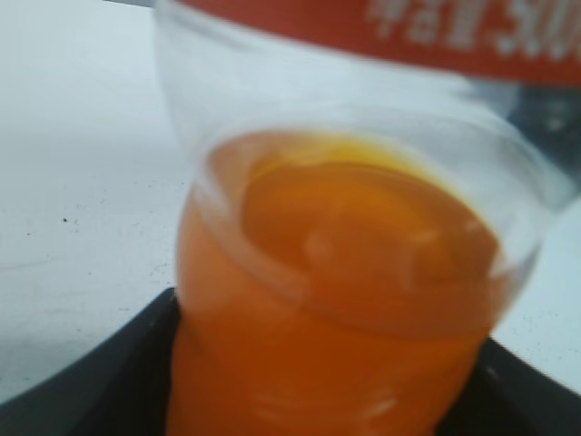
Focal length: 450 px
The spot at pixel <152, 123> has a depth from the camera of 25.5 cm.
Of the spot at pixel <163, 253> and the spot at pixel <11, 135>, the more remote from the camera is the spot at pixel <11, 135>.
The 3D distance between the spot at pixel <9, 43> and the spot at pixel <163, 253> comes to 24.4 cm.
